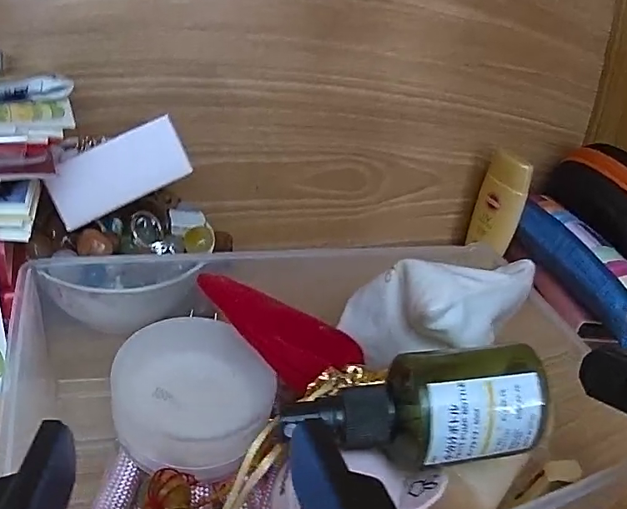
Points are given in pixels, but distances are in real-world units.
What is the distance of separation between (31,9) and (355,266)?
0.764 ft

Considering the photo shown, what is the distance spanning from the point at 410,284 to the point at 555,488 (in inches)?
4.65

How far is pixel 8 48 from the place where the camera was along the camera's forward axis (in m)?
0.242

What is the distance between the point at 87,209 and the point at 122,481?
13.6cm

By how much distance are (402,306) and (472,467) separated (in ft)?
0.248

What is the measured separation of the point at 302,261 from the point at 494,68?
0.277 meters

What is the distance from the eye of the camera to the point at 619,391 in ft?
0.510

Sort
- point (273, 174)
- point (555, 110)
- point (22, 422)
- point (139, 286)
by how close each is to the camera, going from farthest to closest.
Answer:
point (555, 110) > point (273, 174) > point (139, 286) > point (22, 422)

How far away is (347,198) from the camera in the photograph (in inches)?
15.88

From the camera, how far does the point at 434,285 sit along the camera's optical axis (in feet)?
0.687

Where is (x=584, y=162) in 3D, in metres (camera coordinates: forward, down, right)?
(0.431, -0.089, 0.260)

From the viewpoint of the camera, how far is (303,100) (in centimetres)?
34.7

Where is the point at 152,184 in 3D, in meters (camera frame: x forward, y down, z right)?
(0.250, -0.037, -0.080)

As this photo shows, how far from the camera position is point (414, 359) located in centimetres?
16.8

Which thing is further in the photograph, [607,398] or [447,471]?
[447,471]

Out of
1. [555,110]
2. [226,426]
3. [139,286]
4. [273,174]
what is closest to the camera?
[226,426]

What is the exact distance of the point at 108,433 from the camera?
219 millimetres

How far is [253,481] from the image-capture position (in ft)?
0.518

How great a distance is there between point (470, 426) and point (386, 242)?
296 millimetres

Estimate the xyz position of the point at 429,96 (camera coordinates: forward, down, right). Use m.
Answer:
(0.390, -0.125, 0.097)

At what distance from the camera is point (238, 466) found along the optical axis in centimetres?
17.1

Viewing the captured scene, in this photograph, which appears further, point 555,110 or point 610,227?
point 555,110
